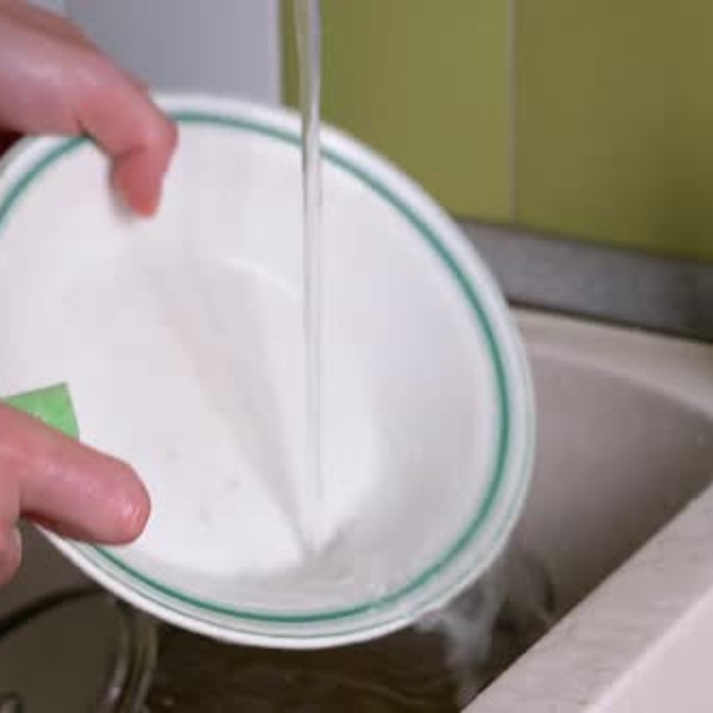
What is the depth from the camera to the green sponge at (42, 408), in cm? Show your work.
Edge pixels: (4, 397), (79, 435)
Actual size across the view ≈ 2.8 cm
Size in pixels = sqrt((79 - 4)^2 + (435 - 397)^2) = 84 px
Focal length ≈ 1800 px
Depth = focal length * actual size / size in pixels = 1800 * 2.8 / 84 = 60.0 cm
